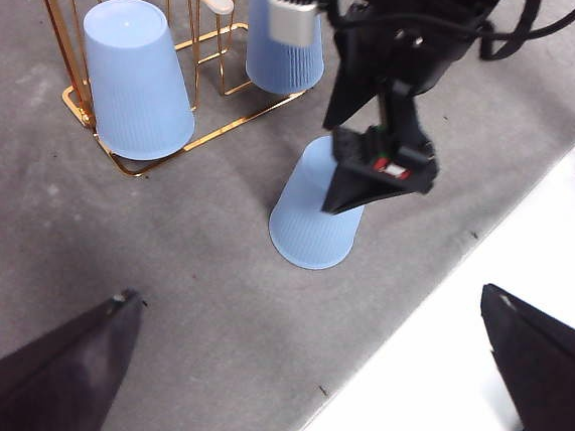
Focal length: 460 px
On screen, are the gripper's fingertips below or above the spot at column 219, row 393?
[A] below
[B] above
B
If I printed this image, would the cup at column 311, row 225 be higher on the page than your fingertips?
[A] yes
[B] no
A
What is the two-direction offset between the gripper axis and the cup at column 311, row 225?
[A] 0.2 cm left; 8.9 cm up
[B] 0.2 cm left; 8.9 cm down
B
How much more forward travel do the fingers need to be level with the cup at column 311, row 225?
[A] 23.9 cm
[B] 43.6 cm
A
